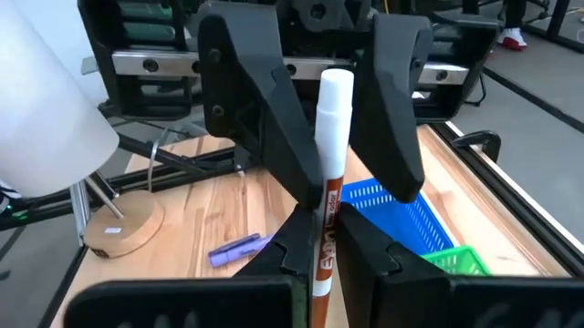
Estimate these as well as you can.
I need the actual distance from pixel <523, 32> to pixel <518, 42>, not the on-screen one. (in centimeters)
Approximately 41.1 cm
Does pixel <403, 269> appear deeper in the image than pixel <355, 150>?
No
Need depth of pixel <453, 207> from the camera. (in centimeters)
Approximately 47.1 cm
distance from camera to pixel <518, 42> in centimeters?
Approximately 253.5 cm
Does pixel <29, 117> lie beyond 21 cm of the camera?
Yes
